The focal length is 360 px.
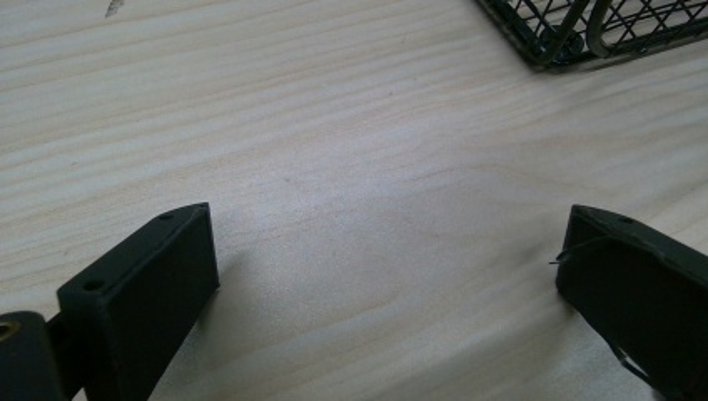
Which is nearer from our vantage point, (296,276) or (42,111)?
(296,276)

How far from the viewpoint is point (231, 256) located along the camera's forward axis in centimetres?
10.1

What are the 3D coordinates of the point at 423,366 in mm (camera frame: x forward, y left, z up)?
(88, -17, -41)

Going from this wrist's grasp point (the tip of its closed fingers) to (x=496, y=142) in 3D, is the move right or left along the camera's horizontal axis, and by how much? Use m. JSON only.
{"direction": "right", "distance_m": 0.037}

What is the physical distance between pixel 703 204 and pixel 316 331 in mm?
119

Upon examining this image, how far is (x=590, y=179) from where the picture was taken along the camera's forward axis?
11.1cm

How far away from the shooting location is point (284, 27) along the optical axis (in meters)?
0.142

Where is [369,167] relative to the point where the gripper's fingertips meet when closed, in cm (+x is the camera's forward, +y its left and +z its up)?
(0.0, 0.5, 1.8)

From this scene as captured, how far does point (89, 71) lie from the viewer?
0.437 ft

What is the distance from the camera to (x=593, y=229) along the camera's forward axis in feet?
0.241

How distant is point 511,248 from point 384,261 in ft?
0.118

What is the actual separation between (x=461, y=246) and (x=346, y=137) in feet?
0.163

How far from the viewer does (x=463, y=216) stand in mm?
106

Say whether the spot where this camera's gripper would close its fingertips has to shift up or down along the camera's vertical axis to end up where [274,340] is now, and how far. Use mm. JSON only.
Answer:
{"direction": "down", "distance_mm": 28}

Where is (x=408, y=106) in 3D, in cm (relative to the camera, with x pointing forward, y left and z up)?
(12.4, -1.9, 3.3)

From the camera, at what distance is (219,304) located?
95mm

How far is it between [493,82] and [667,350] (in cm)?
9.6

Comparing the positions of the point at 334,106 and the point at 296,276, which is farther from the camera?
the point at 334,106

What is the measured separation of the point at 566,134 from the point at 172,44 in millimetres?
147

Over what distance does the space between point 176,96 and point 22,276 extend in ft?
0.231

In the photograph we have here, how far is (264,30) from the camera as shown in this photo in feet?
0.465

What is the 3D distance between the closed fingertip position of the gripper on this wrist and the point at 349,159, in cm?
2.3

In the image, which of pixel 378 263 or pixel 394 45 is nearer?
pixel 378 263

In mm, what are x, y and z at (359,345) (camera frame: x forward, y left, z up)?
(91, -1, -36)

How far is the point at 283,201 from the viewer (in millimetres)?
109
